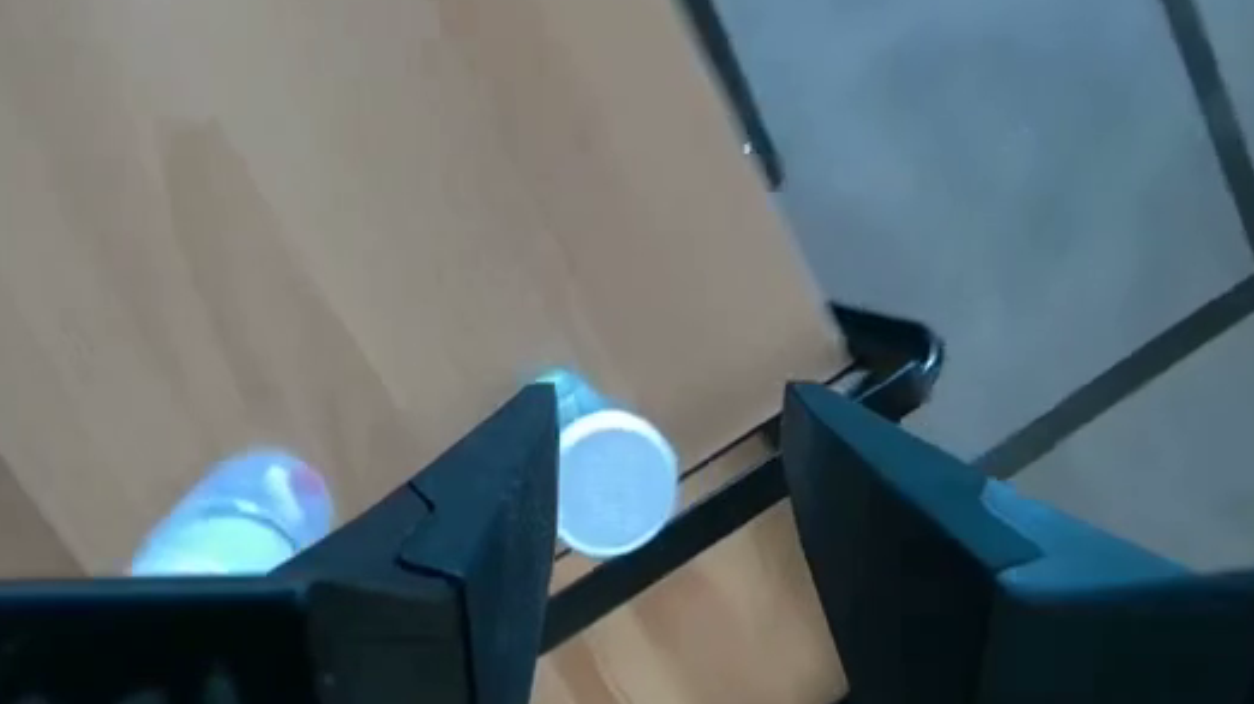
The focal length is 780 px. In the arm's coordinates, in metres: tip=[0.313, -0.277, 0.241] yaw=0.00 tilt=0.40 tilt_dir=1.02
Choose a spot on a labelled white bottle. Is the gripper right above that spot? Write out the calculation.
Labelled white bottle: at (248, 517)
Where the gripper would land: (564, 344)
Offset right in the picture ≈ -0.070 m
Offset up in the picture ≈ -0.030 m
Picture right, in the arm's axes = (cos(yaw), sin(yaw)) = (cos(0.00), sin(0.00)) = (1.000, 0.000)
Picture up, in the arm's axes = (-sin(yaw), cos(yaw)) = (0.000, 1.000)
Move = offset right * picture right + offset up * picture up = -0.070 * (1.000, 0.000) + (-0.030) * (0.000, 1.000) = (-0.070, -0.030) m
Goal = tip + move = (0.313, -0.277) + (-0.070, -0.030) = (0.243, -0.307) m
Length of the move = sqrt((-0.070)^2 + (-0.030)^2) = 0.076 m
Lined up (within 0.02 m)? 0.076 >= 0.02, so no
